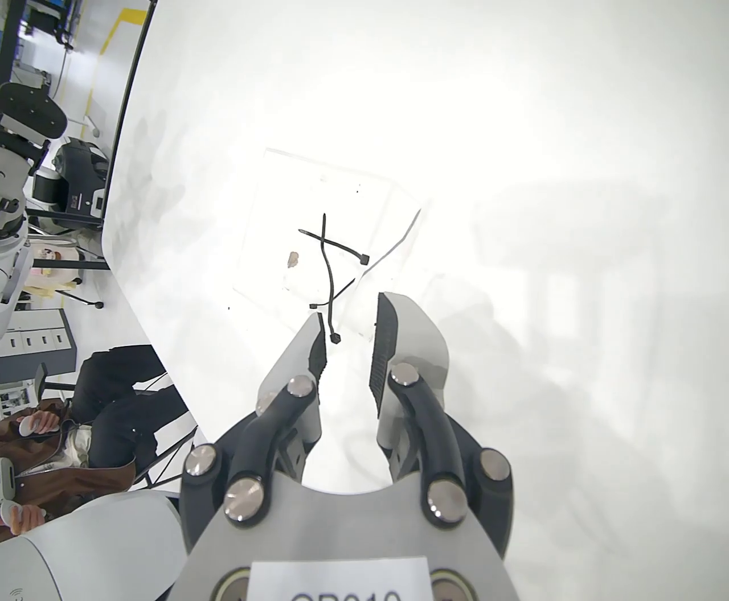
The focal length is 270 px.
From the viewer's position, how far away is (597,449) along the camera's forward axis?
12.2 cm

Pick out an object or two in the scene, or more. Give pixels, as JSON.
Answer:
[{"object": "clear plastic sheet", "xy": [274, 226]}]

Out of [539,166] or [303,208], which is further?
[303,208]

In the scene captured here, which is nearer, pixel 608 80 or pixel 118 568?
pixel 608 80

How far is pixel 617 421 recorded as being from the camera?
0.117m

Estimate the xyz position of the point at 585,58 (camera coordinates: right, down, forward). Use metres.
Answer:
(0.111, -0.117, 0.109)

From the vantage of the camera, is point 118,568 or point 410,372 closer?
point 410,372

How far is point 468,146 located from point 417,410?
142mm

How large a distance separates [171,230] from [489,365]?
357 millimetres

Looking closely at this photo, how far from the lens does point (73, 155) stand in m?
1.535

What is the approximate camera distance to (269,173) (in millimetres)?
230

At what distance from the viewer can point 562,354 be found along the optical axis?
128 mm

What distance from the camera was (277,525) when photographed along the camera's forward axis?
6.1 cm

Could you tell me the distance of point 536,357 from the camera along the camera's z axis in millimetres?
135

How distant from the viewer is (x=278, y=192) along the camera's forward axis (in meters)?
0.225

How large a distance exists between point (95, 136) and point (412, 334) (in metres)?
3.103

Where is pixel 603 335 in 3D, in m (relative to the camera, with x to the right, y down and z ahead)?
(0.116, 0.013, 0.118)

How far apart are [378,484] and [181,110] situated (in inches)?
16.57
